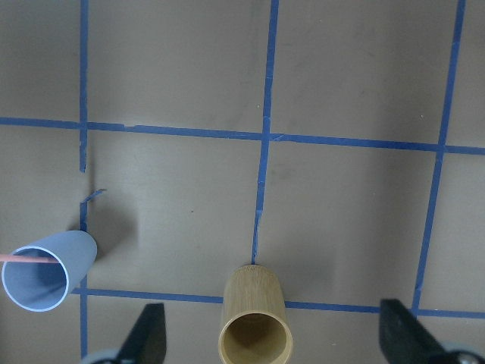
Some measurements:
How far are you from the cup at 48,269? Measure from the fingertips. No need to be exact. Use a full sentence.
Answer:
From the fingertips, the distance to the cup at 48,269 comes to 0.42 m.
